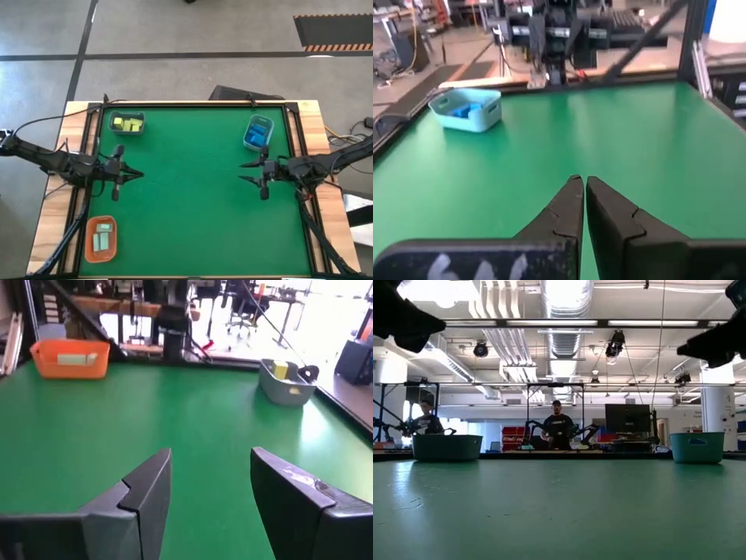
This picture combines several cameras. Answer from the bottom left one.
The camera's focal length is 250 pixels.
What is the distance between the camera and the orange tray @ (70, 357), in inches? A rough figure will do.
22 inches.
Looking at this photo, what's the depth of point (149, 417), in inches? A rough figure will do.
It's about 18 inches away.
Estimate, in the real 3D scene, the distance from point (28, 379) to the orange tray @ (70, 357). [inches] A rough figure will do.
About 4 inches, straight-line.
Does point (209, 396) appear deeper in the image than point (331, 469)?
yes
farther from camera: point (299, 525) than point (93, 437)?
no
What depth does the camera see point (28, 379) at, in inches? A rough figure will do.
21 inches, roughly.
